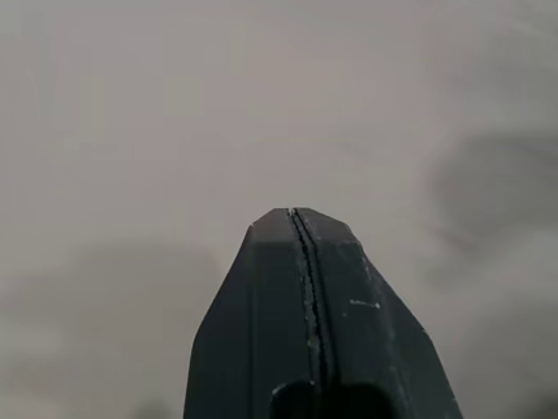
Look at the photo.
Point [315, 397] sits 2.4 inches from the camera.
The distance separating point [435, 385] and point [307, 286] is roughly 0.8 inches.
The 3D distance between point [334, 275] and point [437, 393] comes to 0.8 inches.
As the crow flies, point [303, 217] to point [315, 397] is 1.3 inches.
